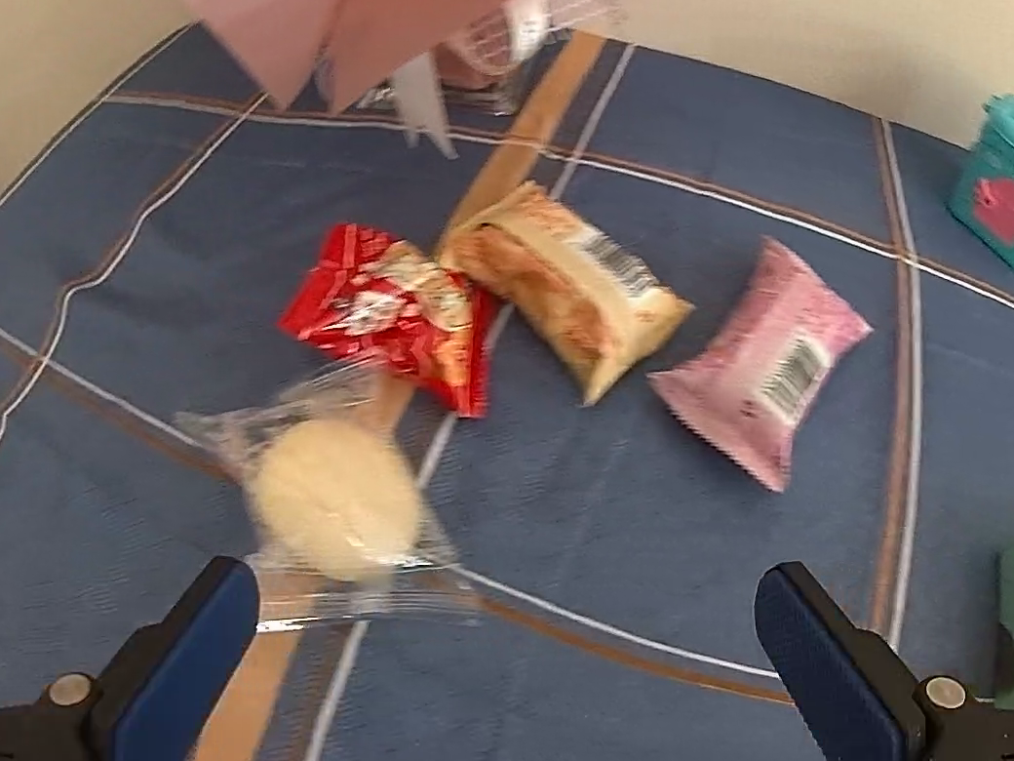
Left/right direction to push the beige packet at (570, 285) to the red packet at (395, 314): left.
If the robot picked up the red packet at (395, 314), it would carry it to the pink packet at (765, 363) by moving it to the right in the frame.
